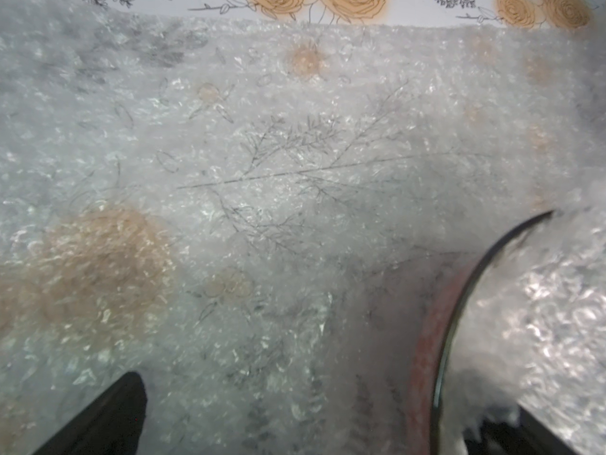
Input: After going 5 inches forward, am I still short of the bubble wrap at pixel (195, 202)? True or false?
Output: false
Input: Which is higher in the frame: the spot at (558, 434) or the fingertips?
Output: the fingertips
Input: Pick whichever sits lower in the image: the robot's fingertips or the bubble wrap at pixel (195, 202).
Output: the robot's fingertips
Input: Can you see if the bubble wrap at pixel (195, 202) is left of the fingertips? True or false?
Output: true
